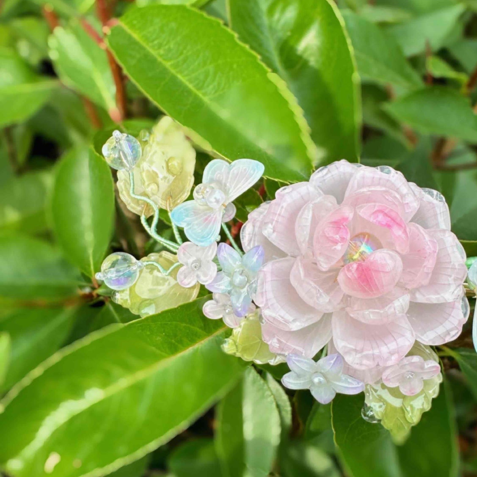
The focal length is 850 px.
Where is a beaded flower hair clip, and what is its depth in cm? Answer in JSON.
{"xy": [317, 275], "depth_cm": 16.9}
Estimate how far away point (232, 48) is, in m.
0.216
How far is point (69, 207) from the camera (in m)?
0.285
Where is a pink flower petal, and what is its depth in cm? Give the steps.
Location: (370, 340)
Opposite edges: (333, 337), (412, 344)
Size in pixels = √((412 − 333)² + (344 − 337)²) = 79 px
Actual size ≈ 1.5 cm
Distance = focal length × actual size ÷ size in pixels = 850 × 1.5 ÷ 79 = 16.1 cm
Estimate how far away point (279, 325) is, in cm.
16.6
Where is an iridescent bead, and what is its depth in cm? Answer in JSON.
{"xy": [119, 271], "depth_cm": 18.2}
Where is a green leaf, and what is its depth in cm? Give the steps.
Location: (214, 87)
Opposite edges: (125, 16), (310, 166)
Size in pixels = √((310 − 125)² + (166 − 16)²) = 238 px
Actual size ≈ 6.0 cm
Distance = focal length × actual size ÷ size in pixels = 850 × 6.0 ÷ 238 = 21.4 cm
